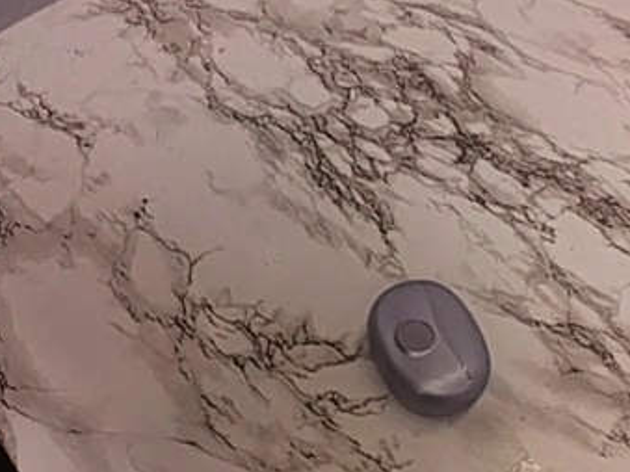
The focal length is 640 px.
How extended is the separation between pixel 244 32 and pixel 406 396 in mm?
303

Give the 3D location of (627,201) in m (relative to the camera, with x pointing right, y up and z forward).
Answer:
(0.188, 0.023, 0.356)

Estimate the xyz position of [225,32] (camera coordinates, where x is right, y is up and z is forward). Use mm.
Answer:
(-66, 148, 452)

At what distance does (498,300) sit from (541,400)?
0.187ft

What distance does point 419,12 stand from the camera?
18.87 inches

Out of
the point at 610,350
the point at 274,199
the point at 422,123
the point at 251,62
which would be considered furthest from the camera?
the point at 251,62

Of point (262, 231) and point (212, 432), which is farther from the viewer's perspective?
point (262, 231)

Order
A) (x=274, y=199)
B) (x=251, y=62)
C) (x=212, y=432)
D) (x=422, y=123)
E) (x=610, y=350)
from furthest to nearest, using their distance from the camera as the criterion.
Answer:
(x=251, y=62) → (x=422, y=123) → (x=274, y=199) → (x=610, y=350) → (x=212, y=432)

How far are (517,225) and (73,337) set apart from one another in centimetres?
23.8

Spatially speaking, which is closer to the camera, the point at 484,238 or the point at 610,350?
the point at 610,350

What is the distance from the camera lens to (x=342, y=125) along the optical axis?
0.387m

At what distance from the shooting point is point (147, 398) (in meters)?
0.272

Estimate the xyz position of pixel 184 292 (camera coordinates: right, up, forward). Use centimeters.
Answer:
(-6.3, -2.7, 30.8)

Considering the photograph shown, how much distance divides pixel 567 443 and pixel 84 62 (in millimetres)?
392

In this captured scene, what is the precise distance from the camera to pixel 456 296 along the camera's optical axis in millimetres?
280

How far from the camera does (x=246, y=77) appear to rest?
1.371ft

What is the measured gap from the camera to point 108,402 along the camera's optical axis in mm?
270

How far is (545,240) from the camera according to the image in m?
0.334

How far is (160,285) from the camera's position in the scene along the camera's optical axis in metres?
0.311

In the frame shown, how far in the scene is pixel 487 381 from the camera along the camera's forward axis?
0.858ft

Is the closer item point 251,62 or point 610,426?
point 610,426

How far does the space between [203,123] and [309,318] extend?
0.154m

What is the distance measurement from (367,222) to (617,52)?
285 mm
